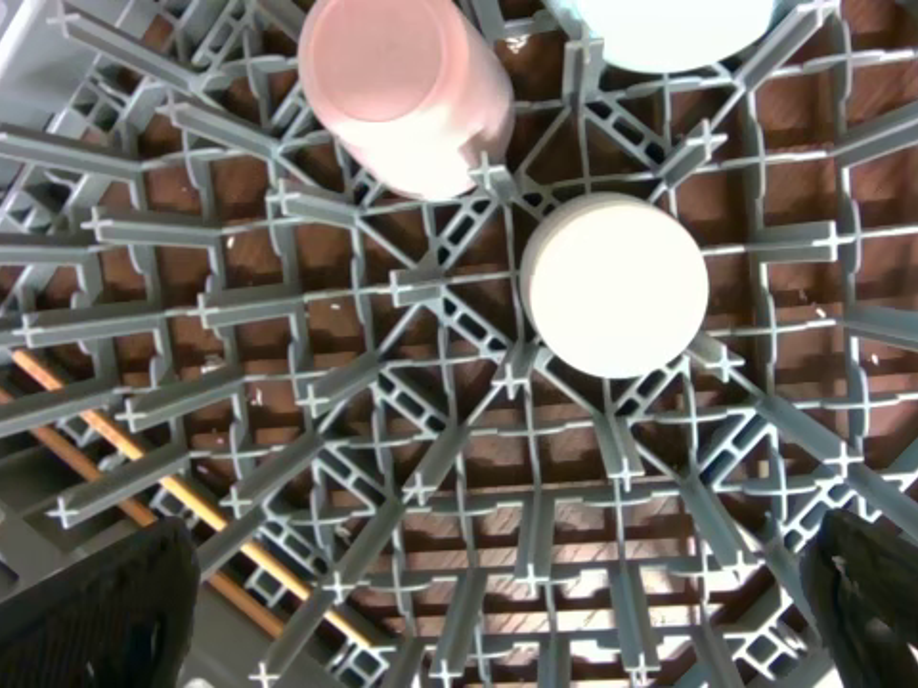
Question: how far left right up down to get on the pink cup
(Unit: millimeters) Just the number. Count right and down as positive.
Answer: [-27, -64]

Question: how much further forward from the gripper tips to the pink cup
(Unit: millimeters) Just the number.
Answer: 137

